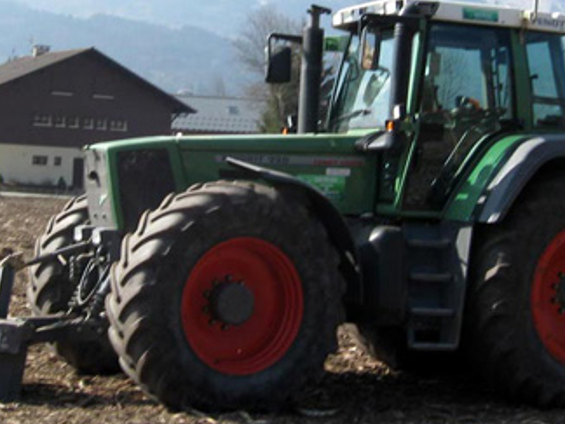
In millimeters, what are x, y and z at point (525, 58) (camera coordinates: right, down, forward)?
(1698, -1072, 8718)

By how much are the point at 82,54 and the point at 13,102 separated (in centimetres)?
481

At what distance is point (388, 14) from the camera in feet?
27.2

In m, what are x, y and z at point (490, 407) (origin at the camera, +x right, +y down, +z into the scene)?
(1.32, 1.23, 8.09)

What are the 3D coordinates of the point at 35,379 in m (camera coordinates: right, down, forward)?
(-1.62, 1.10, 8.29)

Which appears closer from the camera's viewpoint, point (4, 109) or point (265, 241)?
point (265, 241)

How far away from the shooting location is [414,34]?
8.20m

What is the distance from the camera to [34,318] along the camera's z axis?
24.7ft

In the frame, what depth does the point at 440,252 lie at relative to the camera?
8068 millimetres

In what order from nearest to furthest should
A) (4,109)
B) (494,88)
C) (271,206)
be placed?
(271,206) < (494,88) < (4,109)

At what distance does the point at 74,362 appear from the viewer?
27.2 feet

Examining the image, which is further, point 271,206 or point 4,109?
point 4,109

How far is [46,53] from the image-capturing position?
2685 inches

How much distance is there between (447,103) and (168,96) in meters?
60.0

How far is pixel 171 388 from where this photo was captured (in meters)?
7.06

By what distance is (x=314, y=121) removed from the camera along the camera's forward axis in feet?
29.0

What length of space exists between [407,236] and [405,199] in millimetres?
250

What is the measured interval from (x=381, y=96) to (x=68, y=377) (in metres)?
2.78

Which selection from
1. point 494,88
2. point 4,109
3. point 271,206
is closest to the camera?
point 271,206

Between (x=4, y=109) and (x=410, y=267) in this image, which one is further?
(x=4, y=109)

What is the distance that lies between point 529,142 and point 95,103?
2339 inches

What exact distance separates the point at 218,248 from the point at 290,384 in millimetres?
901

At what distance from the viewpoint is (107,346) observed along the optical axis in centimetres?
810
